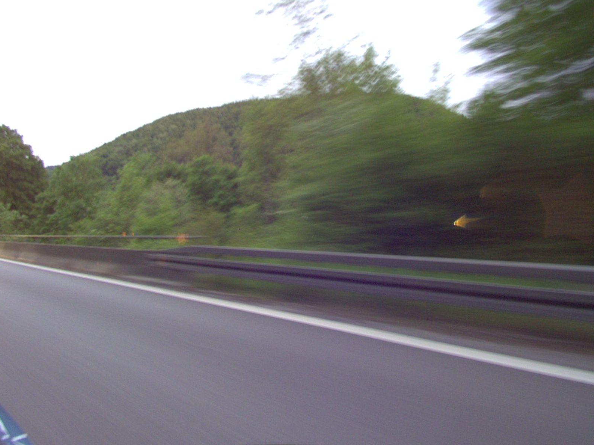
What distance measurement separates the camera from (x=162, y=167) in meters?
51.3

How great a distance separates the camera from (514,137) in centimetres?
904

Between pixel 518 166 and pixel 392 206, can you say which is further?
pixel 392 206

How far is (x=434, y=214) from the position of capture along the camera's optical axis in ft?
27.5

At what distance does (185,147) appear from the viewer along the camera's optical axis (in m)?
60.4

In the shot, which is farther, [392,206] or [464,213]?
[392,206]

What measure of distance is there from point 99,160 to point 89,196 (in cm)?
496

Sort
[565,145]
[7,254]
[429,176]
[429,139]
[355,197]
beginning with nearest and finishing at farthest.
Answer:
[565,145] < [429,176] < [429,139] < [355,197] < [7,254]

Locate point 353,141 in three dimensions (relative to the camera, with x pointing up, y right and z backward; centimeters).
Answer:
(194, 140, -924)

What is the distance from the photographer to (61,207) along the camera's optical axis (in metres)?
48.7

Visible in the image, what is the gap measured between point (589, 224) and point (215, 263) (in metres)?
8.10

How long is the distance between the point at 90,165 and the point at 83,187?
10.3 feet

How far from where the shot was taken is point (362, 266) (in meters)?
6.89

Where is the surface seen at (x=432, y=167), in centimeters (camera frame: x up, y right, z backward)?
(114, 290, -806)

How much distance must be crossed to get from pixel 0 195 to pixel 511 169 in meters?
65.6

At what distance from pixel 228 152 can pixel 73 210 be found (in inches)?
890

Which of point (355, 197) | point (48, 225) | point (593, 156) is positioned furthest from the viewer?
point (48, 225)

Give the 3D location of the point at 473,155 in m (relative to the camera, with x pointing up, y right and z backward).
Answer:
(1.48, 4.01, -8.57)

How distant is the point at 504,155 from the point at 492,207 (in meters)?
2.23

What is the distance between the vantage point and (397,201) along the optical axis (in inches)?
374

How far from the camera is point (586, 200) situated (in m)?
7.29

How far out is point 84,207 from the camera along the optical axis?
4356 cm
